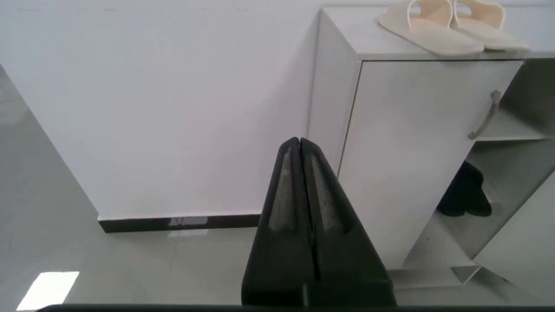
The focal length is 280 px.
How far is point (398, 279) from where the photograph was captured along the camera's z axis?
2.333 feet

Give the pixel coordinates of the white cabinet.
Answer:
(408, 138)

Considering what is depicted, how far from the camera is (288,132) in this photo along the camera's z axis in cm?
61.3

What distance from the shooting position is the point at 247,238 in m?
0.79

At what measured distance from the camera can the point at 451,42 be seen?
313 millimetres

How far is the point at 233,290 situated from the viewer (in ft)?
2.23
